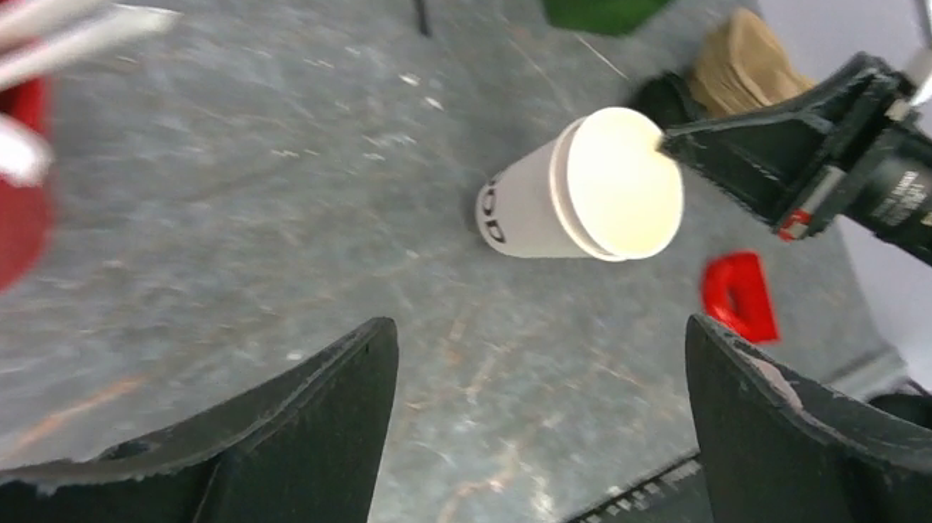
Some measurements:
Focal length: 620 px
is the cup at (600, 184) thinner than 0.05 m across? No
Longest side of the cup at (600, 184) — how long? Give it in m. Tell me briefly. Roughly 0.134 m.
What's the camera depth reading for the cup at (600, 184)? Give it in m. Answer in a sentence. The camera is 0.350 m from the cup at (600, 184).
